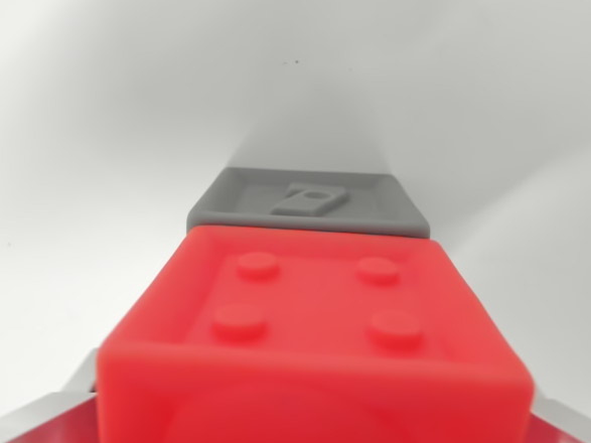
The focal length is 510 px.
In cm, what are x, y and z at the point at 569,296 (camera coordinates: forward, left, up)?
(17.1, -9.3, -2.6)

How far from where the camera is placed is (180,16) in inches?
5.94

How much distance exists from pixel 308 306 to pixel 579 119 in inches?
4.79

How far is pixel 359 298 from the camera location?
82 mm

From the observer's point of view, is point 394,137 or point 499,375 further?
point 394,137

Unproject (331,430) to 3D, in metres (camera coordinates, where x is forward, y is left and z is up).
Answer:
(0.066, -0.005, -0.027)

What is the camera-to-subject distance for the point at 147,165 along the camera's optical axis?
0.539 ft

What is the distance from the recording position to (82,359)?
18.5 centimetres

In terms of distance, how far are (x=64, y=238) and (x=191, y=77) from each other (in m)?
0.069

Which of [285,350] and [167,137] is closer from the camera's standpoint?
[285,350]

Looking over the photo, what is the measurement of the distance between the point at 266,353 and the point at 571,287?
0.469ft

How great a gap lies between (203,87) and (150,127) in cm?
2.1

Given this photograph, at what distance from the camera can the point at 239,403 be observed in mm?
65

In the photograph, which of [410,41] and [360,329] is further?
[410,41]

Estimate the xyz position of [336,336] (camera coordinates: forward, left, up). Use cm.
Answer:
(7.1, -0.6, -1.6)

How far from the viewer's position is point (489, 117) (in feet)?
0.509

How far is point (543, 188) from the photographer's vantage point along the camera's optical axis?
0.161 meters

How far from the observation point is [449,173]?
6.33 inches

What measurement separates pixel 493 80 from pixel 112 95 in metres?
0.115

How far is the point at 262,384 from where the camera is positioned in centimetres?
6.5

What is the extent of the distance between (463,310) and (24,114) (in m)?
0.144
